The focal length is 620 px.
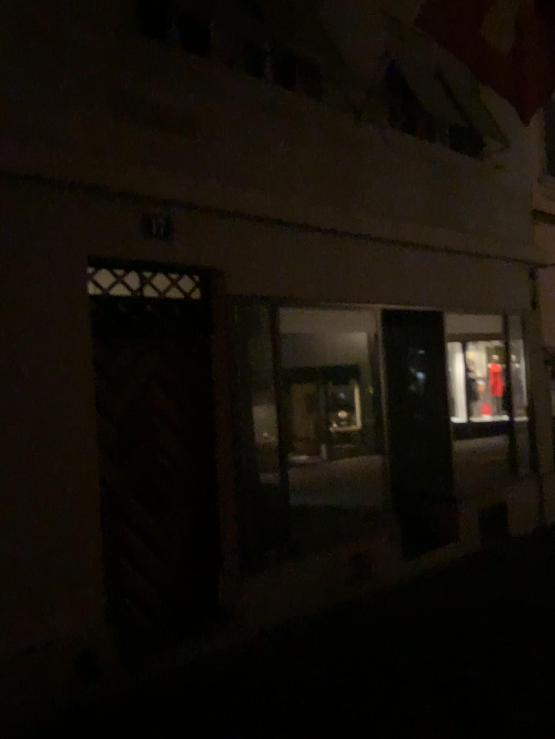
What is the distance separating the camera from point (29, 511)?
324 centimetres

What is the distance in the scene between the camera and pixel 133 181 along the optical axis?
3.65 m

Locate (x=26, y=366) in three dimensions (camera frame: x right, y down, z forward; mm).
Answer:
(-1307, 27, 3256)

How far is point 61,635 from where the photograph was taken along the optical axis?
131 inches

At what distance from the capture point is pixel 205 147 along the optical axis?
162 inches

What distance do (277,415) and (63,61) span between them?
2.61 metres

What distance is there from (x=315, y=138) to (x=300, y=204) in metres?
0.65

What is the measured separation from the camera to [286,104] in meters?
4.74

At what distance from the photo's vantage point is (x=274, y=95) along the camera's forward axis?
4645mm

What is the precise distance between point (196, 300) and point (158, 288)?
0.29 meters

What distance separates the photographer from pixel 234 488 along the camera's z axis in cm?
423

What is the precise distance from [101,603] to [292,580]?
149cm

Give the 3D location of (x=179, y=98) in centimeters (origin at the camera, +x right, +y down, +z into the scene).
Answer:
(-63, -170, 402)

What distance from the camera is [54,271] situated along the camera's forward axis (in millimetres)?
3389

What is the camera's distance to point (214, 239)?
13.7ft

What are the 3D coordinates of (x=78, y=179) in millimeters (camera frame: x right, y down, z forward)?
(-1091, -1006, 3432)

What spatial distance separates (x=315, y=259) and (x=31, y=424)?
250 cm

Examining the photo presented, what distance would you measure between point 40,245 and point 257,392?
69.3 inches
